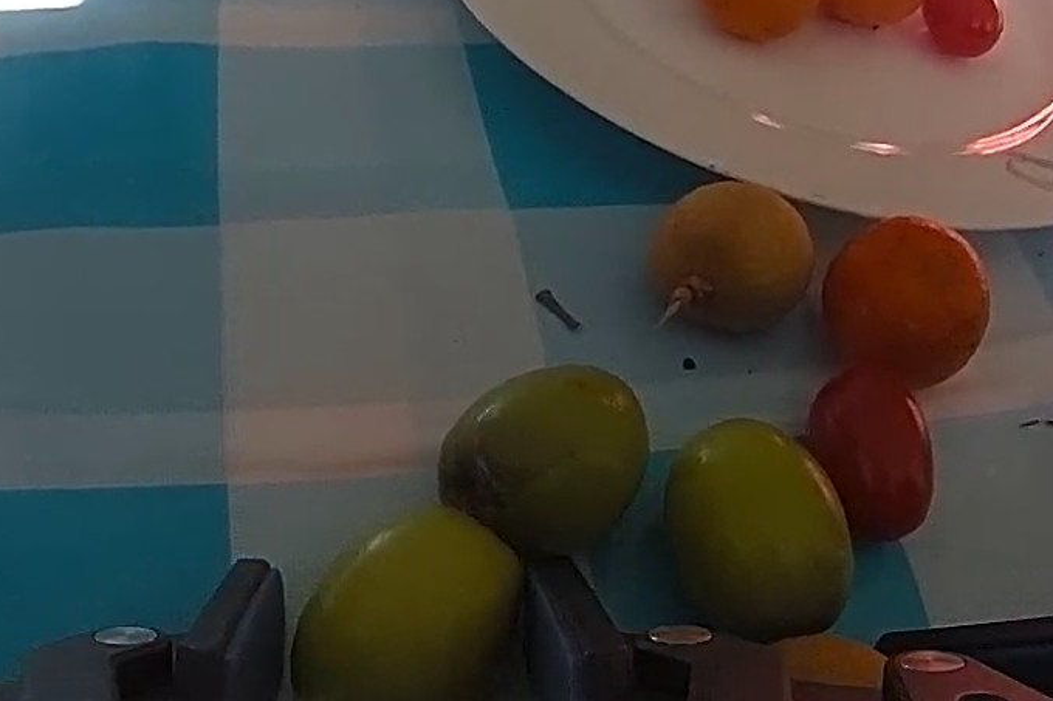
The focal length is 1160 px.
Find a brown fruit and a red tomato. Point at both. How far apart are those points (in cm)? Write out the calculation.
Brown fruit: pixel (728, 254), depth ≈ 19.8 cm
Red tomato: pixel (874, 447), depth ≈ 17.7 cm
Difference in the image plane ≈ 3.8 cm
Depth difference = 19.8 − 17.7 = 2.1 cm
Straight-line distance = √(difference in the image plane² + depth difference²) = √(3.8² + 2.1²) = 4.3 cm
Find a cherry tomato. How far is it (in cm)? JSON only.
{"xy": [963, 13], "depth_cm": 25.7}
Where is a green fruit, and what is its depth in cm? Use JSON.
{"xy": [403, 625], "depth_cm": 14.1}
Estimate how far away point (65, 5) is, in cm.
26.4
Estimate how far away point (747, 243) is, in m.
0.198
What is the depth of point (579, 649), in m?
0.112
